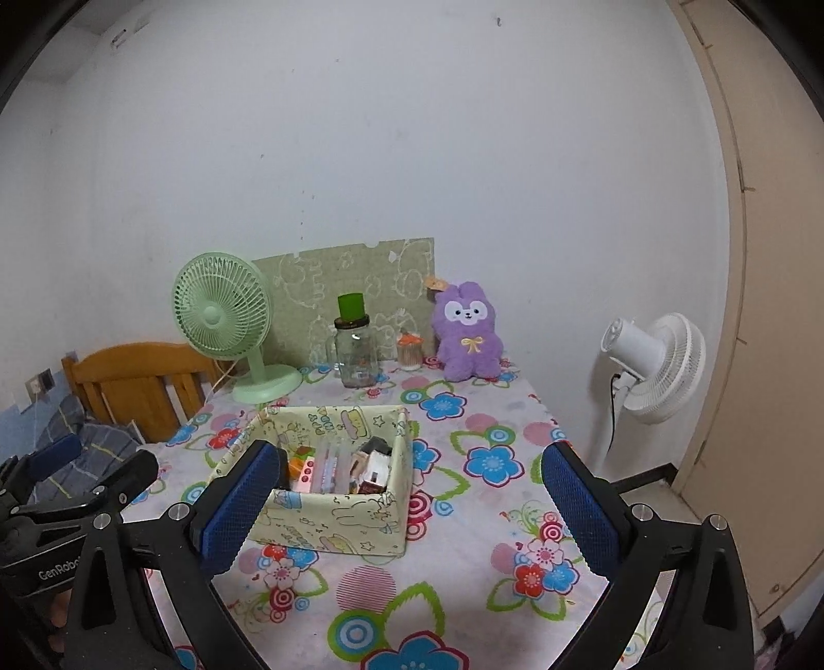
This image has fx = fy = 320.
Question: If this photo were rotated 90 degrees counterclockwise, would the green desk fan at x=224, y=311 end up above or below the green lid?
Answer: Below

Question: Seen from the camera, is the motion left or right when the hand shifts sideways from where the white floor fan at x=653, y=369 is to where the purple plush rabbit is?
Answer: Left

Question: Suppose a robot labels objects in order along a horizontal pass, and the white floor fan at x=653, y=369 gets an earlier label than the purple plush rabbit. Did it start at the left or right?
Answer: Right

Question: If something is placed just left of the green desk fan at x=224, y=311 in the picture, is it on the side of the green desk fan at x=224, y=311 that faces the green lid?
Answer: No

